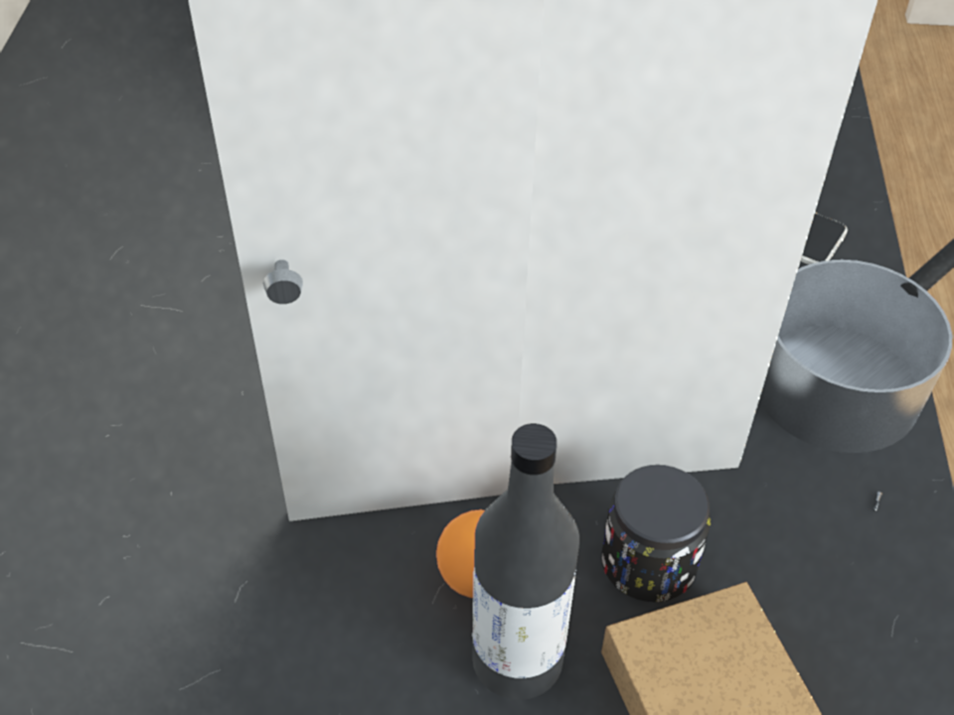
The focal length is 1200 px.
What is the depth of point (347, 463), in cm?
104.3
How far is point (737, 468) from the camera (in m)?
1.14
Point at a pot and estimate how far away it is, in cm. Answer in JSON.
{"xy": [858, 349], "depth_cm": 123.8}
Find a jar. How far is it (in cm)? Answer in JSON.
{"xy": [656, 532], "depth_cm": 97.9}
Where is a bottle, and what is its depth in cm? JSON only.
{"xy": [524, 574], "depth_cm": 84.3}
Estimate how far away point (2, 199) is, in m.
1.38
